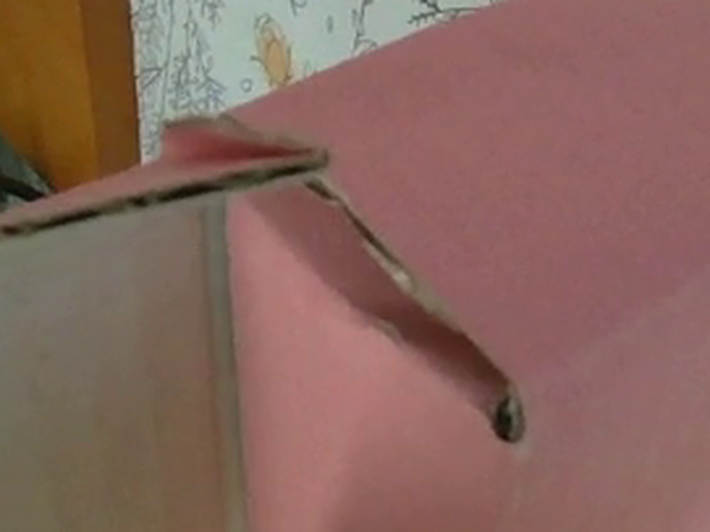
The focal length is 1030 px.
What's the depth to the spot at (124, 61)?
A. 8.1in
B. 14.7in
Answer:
B.
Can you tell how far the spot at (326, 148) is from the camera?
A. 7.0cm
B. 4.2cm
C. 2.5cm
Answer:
A.
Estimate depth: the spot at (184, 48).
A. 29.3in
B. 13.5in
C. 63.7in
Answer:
B.
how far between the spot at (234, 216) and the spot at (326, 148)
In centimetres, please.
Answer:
0.8cm
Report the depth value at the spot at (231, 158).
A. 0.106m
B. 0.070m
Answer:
B.
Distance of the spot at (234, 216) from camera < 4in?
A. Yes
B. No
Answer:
A.
